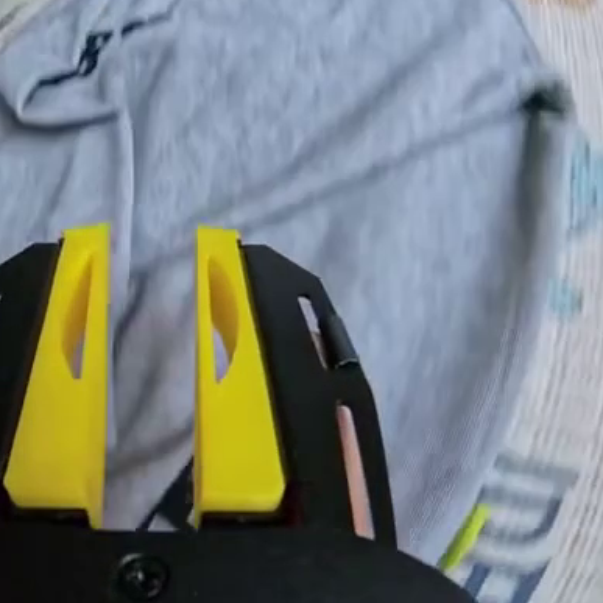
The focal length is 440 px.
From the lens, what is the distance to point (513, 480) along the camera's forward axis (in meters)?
0.19

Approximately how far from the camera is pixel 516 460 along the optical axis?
0.621 ft

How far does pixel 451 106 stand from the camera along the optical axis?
0.798 ft

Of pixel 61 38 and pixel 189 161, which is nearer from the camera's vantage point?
pixel 189 161

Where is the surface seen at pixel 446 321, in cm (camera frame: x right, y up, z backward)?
(6.8, -1.0, -20.8)

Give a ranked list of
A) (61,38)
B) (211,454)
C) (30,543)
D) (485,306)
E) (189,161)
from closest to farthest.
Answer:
(30,543) → (211,454) → (485,306) → (189,161) → (61,38)

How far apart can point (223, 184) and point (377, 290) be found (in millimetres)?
112

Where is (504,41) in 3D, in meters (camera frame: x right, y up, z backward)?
(0.150, 0.163, -0.260)

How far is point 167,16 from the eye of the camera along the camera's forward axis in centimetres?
34.5

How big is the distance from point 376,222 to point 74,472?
0.642ft

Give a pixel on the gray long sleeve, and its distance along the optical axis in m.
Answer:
(304, 105), 0.263 m

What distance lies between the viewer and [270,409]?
0.257 feet

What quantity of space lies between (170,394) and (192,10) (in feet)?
1.11

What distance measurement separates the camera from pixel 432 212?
225 millimetres

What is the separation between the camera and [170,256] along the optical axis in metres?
0.25

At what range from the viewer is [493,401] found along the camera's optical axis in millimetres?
195

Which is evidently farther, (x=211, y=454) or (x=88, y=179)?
(x=88, y=179)

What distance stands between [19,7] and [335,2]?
0.66 meters
